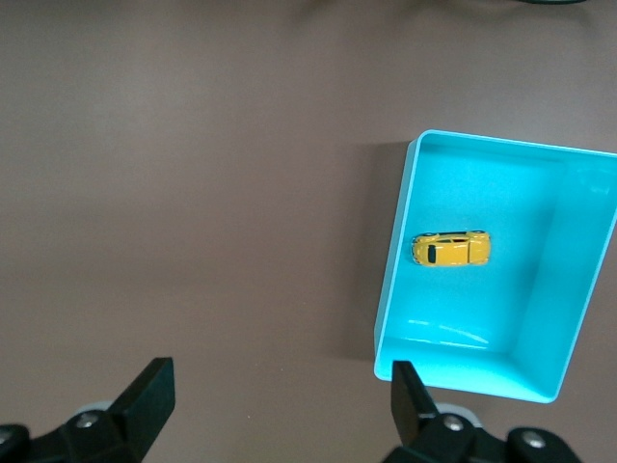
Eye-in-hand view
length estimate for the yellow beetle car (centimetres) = 10.5
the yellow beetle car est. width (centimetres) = 4.4
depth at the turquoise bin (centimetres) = 45.5
